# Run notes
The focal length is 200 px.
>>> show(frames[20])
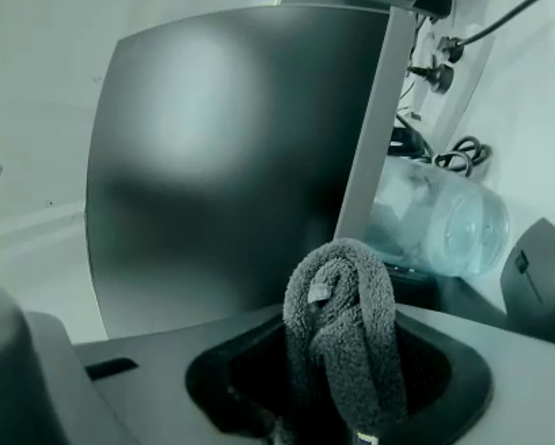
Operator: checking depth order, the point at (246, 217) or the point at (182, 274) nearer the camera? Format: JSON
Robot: {"answer": "point at (246, 217)"}
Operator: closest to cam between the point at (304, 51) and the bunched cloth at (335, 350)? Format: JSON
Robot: {"answer": "bunched cloth at (335, 350)"}
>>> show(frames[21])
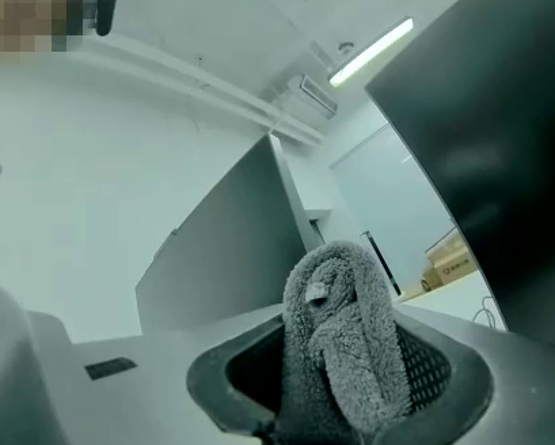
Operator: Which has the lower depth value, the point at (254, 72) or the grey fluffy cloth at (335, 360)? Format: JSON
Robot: {"answer": "grey fluffy cloth at (335, 360)"}
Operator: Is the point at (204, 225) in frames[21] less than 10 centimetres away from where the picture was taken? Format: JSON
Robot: {"answer": false}
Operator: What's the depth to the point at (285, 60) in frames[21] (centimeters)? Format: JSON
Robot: {"answer_cm": 229.3}
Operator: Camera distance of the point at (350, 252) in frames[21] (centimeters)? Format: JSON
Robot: {"answer_cm": 8.6}
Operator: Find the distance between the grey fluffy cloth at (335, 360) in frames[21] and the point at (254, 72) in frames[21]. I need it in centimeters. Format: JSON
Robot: {"answer_cm": 305.9}
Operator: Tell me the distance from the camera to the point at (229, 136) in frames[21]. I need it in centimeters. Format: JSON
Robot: {"answer_cm": 221.7}
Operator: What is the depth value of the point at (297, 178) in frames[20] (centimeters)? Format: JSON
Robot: {"answer_cm": 11.4}
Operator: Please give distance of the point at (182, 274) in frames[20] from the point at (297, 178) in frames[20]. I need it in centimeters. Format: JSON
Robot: {"answer_cm": 12.5}
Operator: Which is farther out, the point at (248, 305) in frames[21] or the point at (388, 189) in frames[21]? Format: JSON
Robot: {"answer": "point at (388, 189) in frames[21]"}
